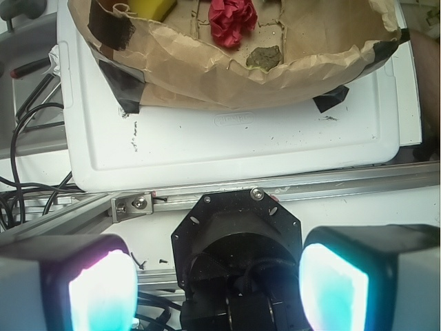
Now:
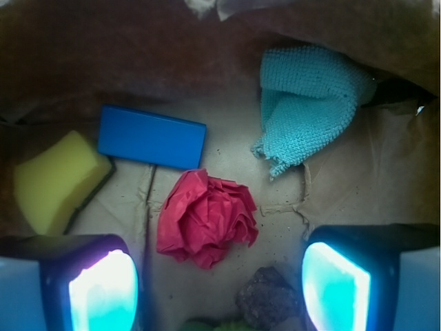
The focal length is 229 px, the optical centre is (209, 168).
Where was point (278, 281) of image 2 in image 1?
[267, 49]
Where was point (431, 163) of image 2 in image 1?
out of view
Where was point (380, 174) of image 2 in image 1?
[323, 5]
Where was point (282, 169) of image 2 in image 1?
out of view
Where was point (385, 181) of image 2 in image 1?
[326, 8]
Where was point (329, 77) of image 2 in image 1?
out of view
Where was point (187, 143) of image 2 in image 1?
out of view
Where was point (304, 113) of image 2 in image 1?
out of view
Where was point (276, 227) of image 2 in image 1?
[267, 31]
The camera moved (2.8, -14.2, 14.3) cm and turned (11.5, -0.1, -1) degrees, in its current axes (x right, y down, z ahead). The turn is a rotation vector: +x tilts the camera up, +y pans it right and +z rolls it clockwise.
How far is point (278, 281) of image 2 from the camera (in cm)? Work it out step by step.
Match in image 1: (267, 49)
Lens distortion: small
Corrected for the turn = (267, 49) rotated by (-11.5, 0.1, 1) degrees = (264, 103)
Shift in y = 103 - 281 = -178 px
Pixels from centre = 103 - 168 = -65 px
Depth = (focal length · move down - pixels from centre · move ahead) / shift = (229 · (-14.2) - (-65) · 14.3) / (-178) = (-3251.8 - (-929.5)) / (-178) = -2322.3 / (-178) = 13.0 cm
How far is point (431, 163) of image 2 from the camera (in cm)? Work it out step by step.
Match in image 1: out of view, so can't triangulate
Depth ≈ 11.9 cm
